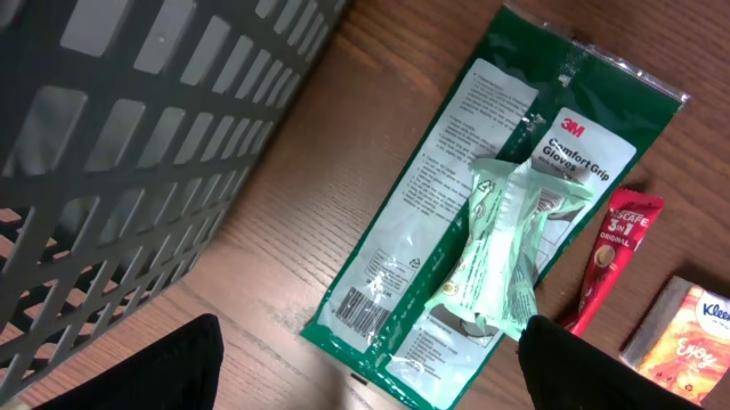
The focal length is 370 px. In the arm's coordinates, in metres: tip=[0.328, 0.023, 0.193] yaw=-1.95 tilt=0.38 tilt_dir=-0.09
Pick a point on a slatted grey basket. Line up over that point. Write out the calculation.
Slatted grey basket: at (151, 83)
Going straight down, the gripper lands at: (393, 226)
Gap right in the image ≈ -0.069 m
Gap up in the image ≈ 0.068 m
Image right, in the arm's axes = (cos(yaw), sin(yaw)) = (cos(-1.95), sin(-1.95)) = (-0.370, -0.929)
Image up, in the arm's axes = (-sin(yaw), cos(yaw)) = (0.929, -0.370)
Move = gap right × image right + gap up × image up = -0.069 × (-0.370, -0.929) + 0.068 × (0.929, -0.370) = (0.089, 0.039) m
Goal = tip + move = (0.328, 0.023) + (0.089, 0.039) = (0.417, 0.062) m
Length of the move = √(0.089² + 0.039²) = 0.097 m
Lined up to begin with (within 0.02 m)? 0.097 ≥ 0.02, so no
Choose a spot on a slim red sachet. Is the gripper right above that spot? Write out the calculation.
Slim red sachet: at (634, 206)
Going straight down, the gripper lands at: (393, 226)
Gap right in the image ≈ 0.170 m
Gap up in the image ≈ 0.020 m
Image right, in the arm's axes = (cos(yaw), sin(yaw)) = (cos(-1.95), sin(-1.95)) = (-0.370, -0.929)
Image up, in the arm's axes = (-sin(yaw), cos(yaw)) = (0.929, -0.370)
Move = gap right × image right + gap up × image up = 0.170 × (-0.370, -0.929) + 0.020 × (0.929, -0.370) = (-0.044, -0.165) m
Goal = tip + move = (0.328, 0.023) + (-0.044, -0.165) = (0.284, -0.142) m
Length of the move = √((-0.044)² + (-0.165)²) = 0.171 m
Lined up (within 0.02 m)? 0.171 ≥ 0.02, so no
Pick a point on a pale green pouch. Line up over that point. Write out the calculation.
Pale green pouch: at (485, 294)
Going straight down, the gripper lands at: (393, 226)
Gap right in the image ≈ 0.063 m
Gap up in the image ≈ -0.039 m
Image right, in the arm's axes = (cos(yaw), sin(yaw)) = (cos(-1.95), sin(-1.95)) = (-0.370, -0.929)
Image up, in the arm's axes = (-sin(yaw), cos(yaw)) = (0.929, -0.370)
Move = gap right × image right + gap up × image up = 0.063 × (-0.370, -0.929) + (-0.039) × (0.929, -0.370) = (-0.060, -0.044) m
Goal = tip + move = (0.328, 0.023) + (-0.060, -0.044) = (0.268, -0.021) m
Length of the move = √((-0.060)² + (-0.044)²) = 0.074 m
Lined up to begin with (within 0.02 m)? 0.074 ≥ 0.02, so no
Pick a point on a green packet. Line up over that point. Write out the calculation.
Green packet: at (551, 103)
Going straight down, the gripper lands at: (393, 226)
Gap right in the image ≈ 0.110 m
Gap up in the image ≈ 0.092 m
Image right, in the arm's axes = (cos(yaw), sin(yaw)) = (cos(-1.95), sin(-1.95)) = (-0.370, -0.929)
Image up, in the arm's axes = (-sin(yaw), cos(yaw)) = (0.929, -0.370)
Move = gap right × image right + gap up × image up = 0.110 × (-0.370, -0.929) + 0.092 × (0.929, -0.370) = (0.045, -0.136) m
Goal = tip + move = (0.328, 0.023) + (0.045, -0.136) = (0.373, -0.113) m
Length of the move = √(0.045² + (-0.136)²) = 0.143 m
Lined up to begin with (within 0.02 m)? 0.143 ≥ 0.02, so no
